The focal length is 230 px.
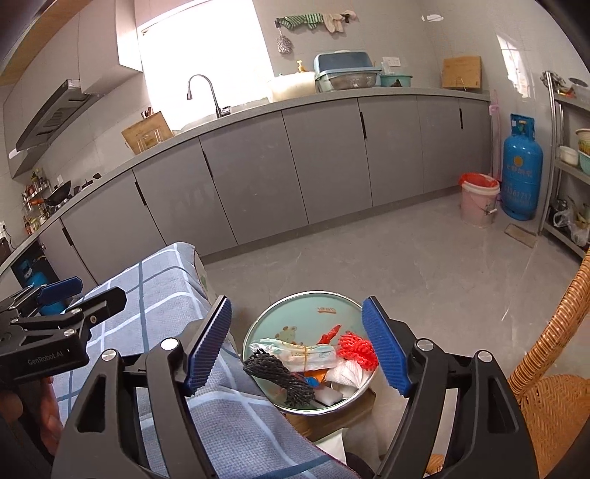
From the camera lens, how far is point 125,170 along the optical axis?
942 mm

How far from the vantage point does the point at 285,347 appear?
349mm

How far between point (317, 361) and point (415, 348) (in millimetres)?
319

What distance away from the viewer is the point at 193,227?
118.8 centimetres

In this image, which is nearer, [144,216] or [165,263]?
[165,263]

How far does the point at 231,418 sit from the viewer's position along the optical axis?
0.538 ft

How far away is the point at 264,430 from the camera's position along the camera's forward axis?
167mm

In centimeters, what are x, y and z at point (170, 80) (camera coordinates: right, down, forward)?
(-90.8, -118.2, 115.8)

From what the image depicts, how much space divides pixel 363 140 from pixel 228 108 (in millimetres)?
928

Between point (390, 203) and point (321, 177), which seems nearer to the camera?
point (321, 177)

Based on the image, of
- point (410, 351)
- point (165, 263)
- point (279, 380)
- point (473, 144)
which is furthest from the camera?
point (473, 144)

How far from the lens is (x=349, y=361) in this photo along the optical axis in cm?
31.0

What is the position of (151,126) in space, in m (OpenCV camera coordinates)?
(-1.003, -0.802, 1.196)

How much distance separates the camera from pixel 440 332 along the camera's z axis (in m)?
0.633

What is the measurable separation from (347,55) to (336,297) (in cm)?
154.6

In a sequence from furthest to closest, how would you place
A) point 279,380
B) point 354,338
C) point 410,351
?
point 354,338, point 279,380, point 410,351

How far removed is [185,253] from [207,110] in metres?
1.302

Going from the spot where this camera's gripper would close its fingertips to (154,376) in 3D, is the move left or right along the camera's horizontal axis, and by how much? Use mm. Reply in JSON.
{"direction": "left", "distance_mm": 49}

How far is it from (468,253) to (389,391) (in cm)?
79.2

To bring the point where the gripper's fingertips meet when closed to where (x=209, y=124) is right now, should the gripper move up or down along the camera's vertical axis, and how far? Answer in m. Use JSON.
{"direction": "up", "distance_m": 0.602}

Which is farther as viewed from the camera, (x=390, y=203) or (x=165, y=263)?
(x=390, y=203)

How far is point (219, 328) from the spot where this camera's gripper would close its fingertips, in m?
0.048

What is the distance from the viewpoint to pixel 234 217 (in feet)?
3.963

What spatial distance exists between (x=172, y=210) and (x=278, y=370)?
43.97 inches

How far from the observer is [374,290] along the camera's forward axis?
35.19 inches

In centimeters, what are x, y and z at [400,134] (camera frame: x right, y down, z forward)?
(60.4, -61.8, 110.1)

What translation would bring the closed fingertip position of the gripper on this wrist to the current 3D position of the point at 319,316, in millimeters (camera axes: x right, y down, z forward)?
(46, 109, 299)
